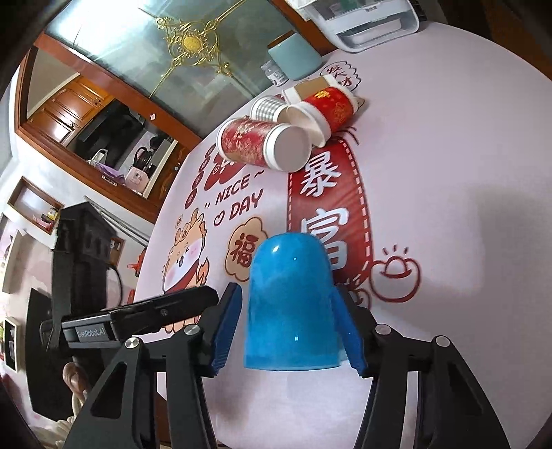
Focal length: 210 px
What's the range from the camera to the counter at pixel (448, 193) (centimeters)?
roughly 14.2 cm
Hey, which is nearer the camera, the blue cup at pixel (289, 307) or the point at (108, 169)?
the blue cup at pixel (289, 307)
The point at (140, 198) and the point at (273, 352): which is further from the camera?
the point at (140, 198)
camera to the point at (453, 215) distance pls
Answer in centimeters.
roughly 13.3 cm
